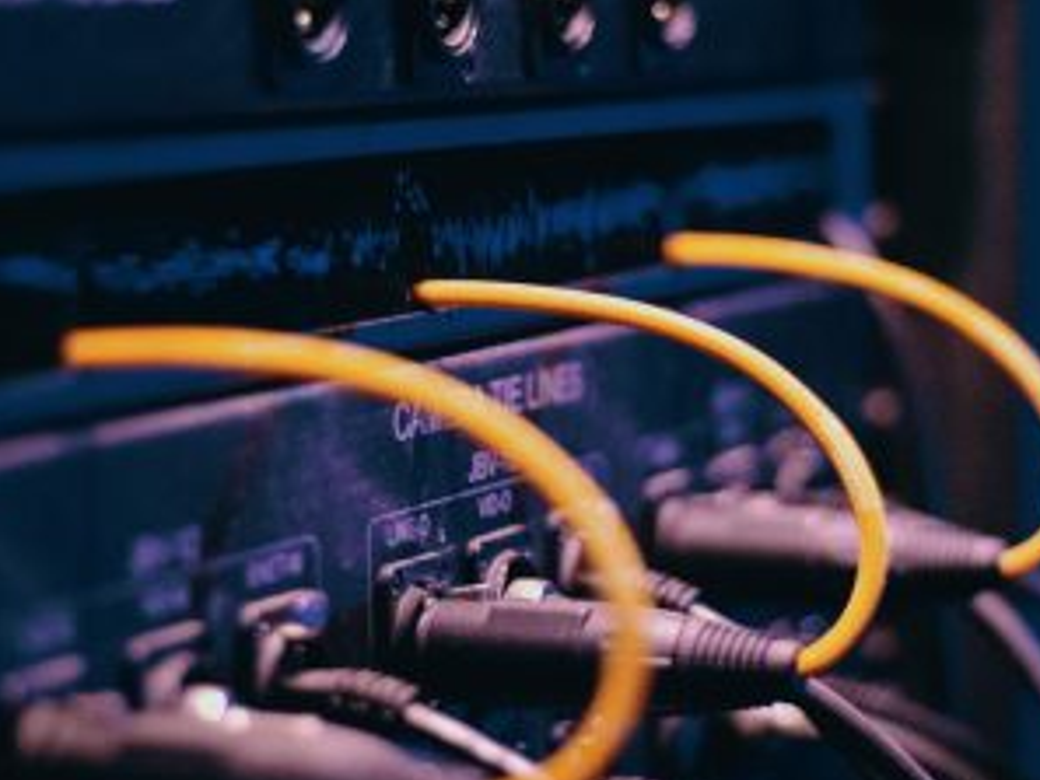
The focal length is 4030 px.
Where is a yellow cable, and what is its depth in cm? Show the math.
Location: (498, 438)
Edge pixels: (134, 327), (646, 690)
Span in the image = sqrt((646 - 134)**2 + (690 - 327)**2) = 628 px
Physical span ~ 11.6 cm
Depth = focal length * physical span / span in the image = 4030 * 11.6 / 628 = 74.4 cm
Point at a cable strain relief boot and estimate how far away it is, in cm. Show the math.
Location: (348, 697)
Edge pixels: (274, 690), (411, 704)
Span in the image = sqrt((411 - 274)**2 + (704 - 690)**2) = 138 px
Physical span ~ 2.7 cm
Depth = focal length * physical span / span in the image = 4030 * 2.7 / 138 = 78.8 cm
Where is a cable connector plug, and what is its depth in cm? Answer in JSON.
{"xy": [232, 778], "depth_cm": 73.2}
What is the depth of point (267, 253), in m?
0.823
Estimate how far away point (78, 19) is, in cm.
75.3
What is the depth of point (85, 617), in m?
0.755
